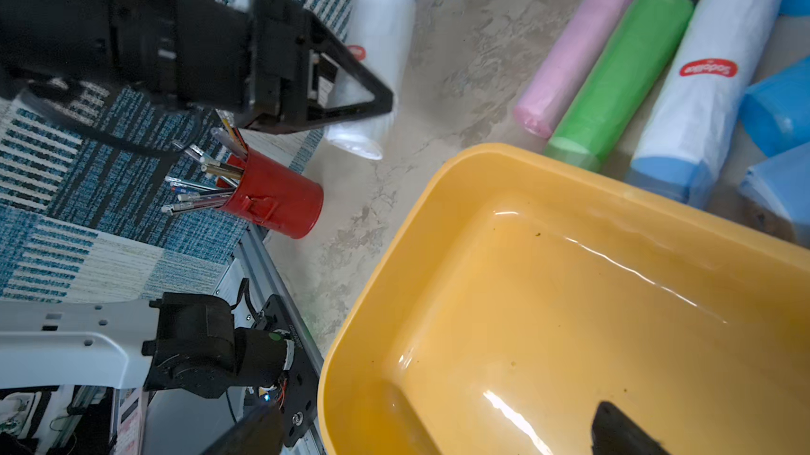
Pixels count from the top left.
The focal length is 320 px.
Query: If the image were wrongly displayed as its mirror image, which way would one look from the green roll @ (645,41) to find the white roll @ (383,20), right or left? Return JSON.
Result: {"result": "right"}
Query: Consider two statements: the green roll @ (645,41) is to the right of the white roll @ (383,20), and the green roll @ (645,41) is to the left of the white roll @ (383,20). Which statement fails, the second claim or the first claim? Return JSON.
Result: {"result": "the second claim"}
